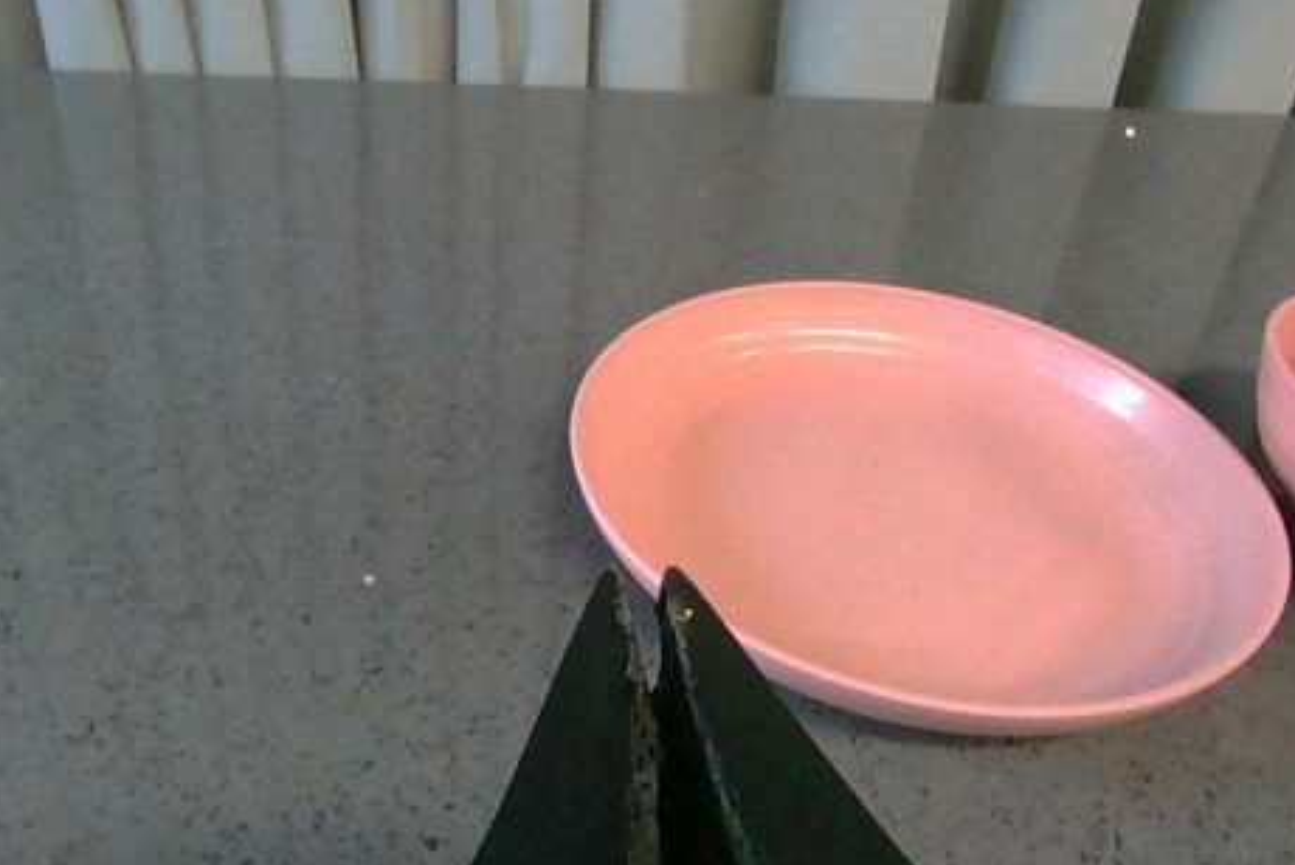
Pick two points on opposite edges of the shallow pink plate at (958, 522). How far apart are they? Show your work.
True size ≈ 18.5 cm
Edge pixels: (573, 422), (1286, 600)
Apparent size = √((1286 - 573)² + (600 - 422)²) = 735 px
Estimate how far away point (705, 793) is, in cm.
7.3
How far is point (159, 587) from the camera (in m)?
0.308
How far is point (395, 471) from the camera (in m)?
0.355
